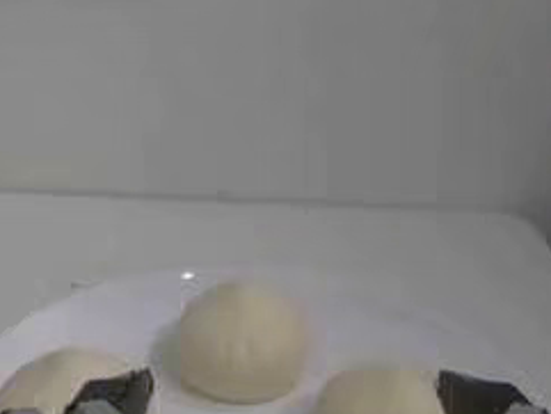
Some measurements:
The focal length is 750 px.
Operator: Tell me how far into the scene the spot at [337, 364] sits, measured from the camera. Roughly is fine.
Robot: 47 cm
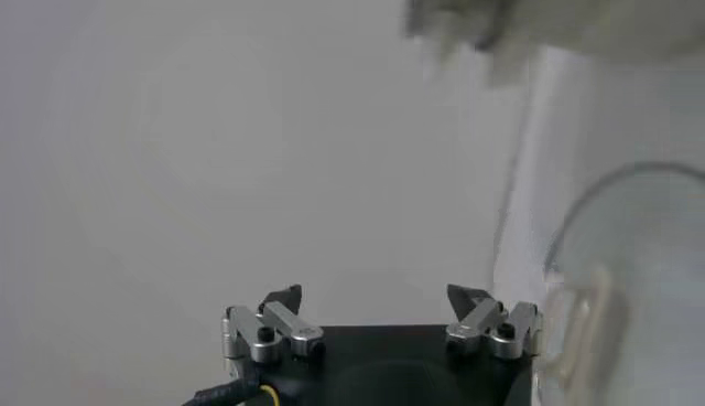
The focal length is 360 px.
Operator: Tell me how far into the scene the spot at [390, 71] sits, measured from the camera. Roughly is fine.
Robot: 63 cm
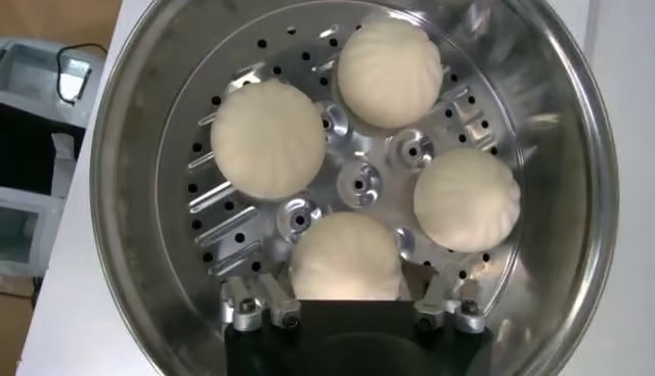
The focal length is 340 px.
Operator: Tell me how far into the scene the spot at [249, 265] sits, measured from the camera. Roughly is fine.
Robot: 24 cm
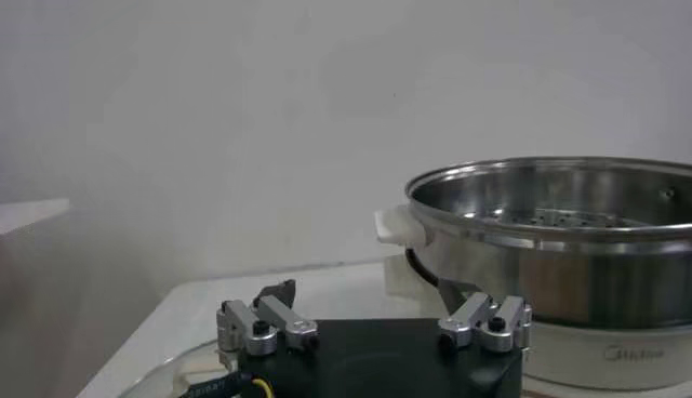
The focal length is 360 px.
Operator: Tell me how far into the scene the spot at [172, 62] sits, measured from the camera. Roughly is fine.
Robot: 61 cm
